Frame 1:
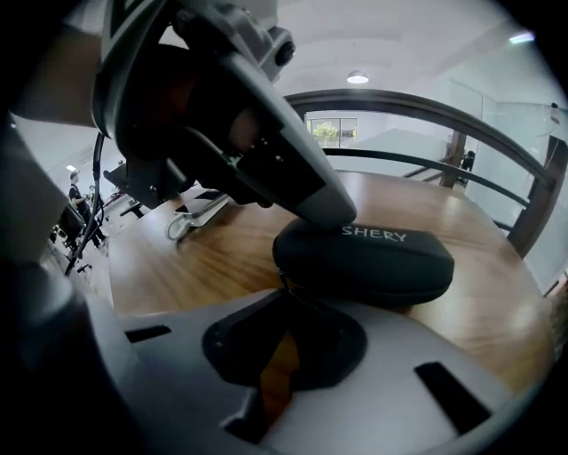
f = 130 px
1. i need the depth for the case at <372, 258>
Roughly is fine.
7 centimetres
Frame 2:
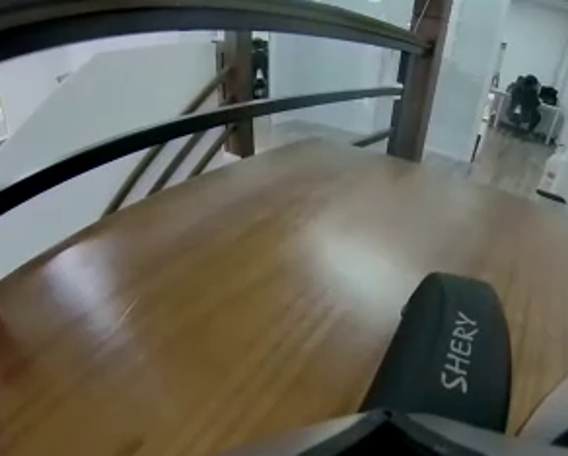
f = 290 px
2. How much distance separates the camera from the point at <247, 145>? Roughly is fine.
241 centimetres
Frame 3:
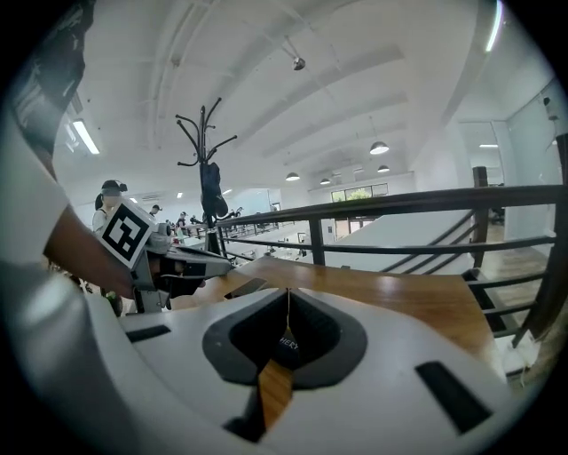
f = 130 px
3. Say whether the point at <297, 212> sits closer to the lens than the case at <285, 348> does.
no
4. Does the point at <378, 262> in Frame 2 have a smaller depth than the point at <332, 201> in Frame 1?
no
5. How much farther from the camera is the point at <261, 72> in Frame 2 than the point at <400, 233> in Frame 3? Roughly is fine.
261 centimetres
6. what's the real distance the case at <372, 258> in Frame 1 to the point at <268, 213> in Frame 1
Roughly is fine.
19 centimetres
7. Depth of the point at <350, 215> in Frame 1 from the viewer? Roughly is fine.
9 centimetres
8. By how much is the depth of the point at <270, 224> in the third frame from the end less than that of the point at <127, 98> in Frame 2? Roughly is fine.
160 centimetres
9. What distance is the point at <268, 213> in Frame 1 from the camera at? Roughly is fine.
24 centimetres
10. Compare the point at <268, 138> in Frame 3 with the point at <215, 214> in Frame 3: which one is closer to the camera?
the point at <215, 214> in Frame 3
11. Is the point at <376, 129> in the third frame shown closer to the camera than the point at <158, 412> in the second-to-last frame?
no
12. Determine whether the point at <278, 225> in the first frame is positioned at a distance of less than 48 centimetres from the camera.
yes
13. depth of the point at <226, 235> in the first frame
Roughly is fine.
20 centimetres
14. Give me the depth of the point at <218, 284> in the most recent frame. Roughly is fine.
57 centimetres
